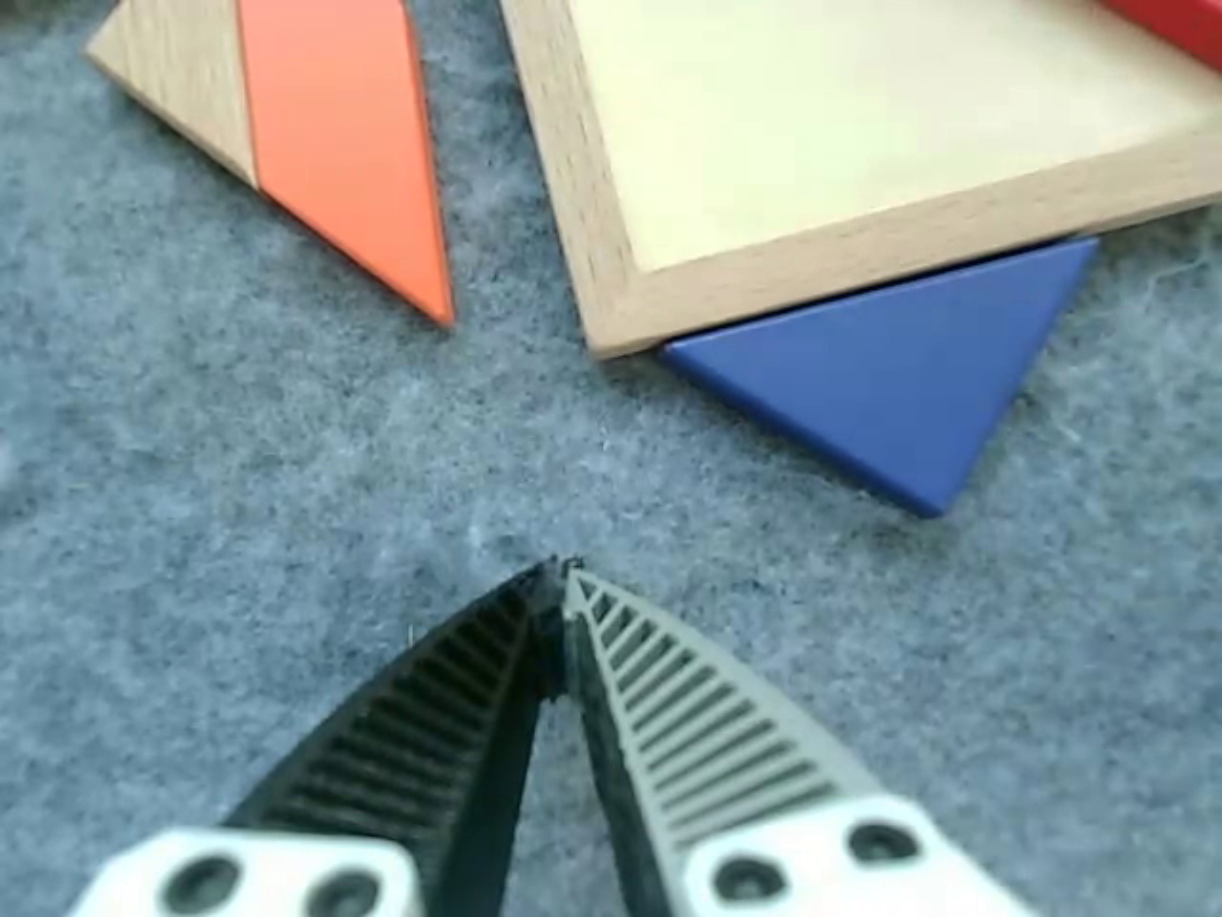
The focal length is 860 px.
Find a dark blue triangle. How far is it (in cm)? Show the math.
Location: (883, 373)
Endpoints: (876, 288), (934, 514)
Size in pixels = √((934 - 876)² + (514 - 288)²) = 233 px
Physical size ≈ 3.3 cm
Depth = focal length × physical size / size in pixels = 860 × 3.3 / 233 = 12.2 cm
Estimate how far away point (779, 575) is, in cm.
13.1
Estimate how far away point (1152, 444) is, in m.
0.131
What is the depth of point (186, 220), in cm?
13.7
